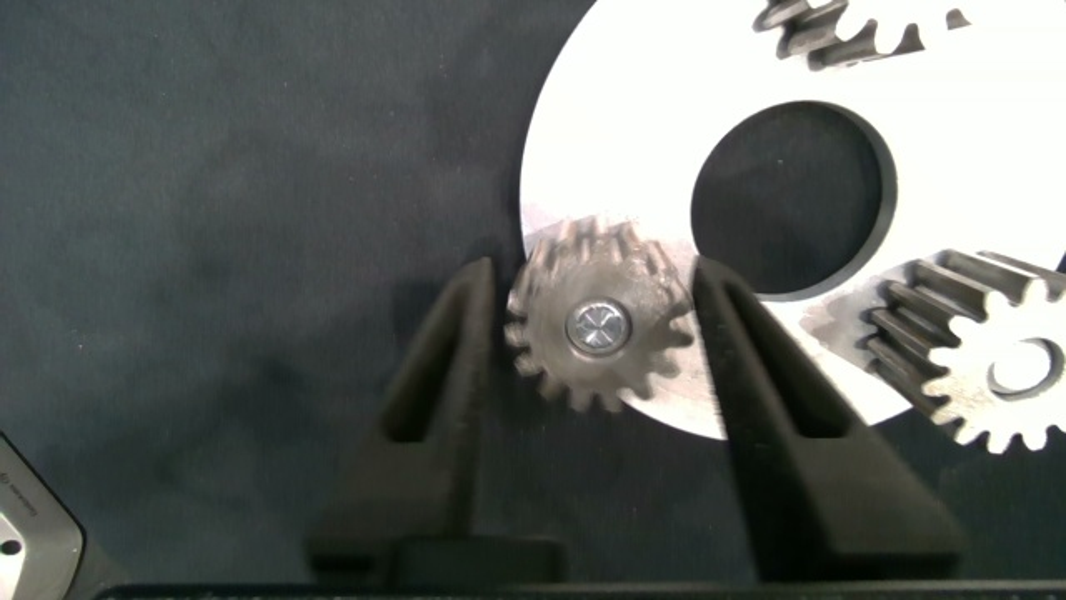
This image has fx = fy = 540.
Q: Which side of the larger gear at pixel column 968, row 347, right or left in the image, would need padding to protect it from a sideways knock against the smaller gear at pixel column 597, row 302?
A: Left.
Q: In a copy of this image mirrored left-to-right, is the smaller gear at pixel column 597, row 302 to the left or right of the larger gear at pixel column 968, row 347?
A: Right.
